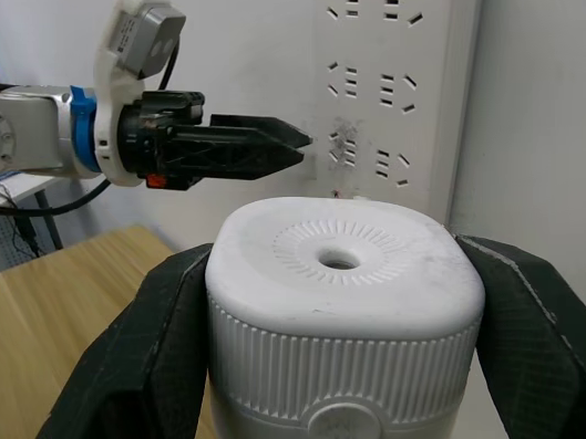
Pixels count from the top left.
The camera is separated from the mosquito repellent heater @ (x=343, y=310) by 72 mm.
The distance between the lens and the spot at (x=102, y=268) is 546 mm.
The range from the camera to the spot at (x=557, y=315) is 65 mm.
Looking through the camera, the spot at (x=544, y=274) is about 74 mm away.
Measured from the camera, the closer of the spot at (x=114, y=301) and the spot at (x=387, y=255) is the spot at (x=387, y=255).
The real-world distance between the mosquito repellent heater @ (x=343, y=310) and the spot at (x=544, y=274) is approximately 36 mm.
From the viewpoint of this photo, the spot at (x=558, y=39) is 157 mm away.
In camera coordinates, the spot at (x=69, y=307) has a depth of 494 mm.
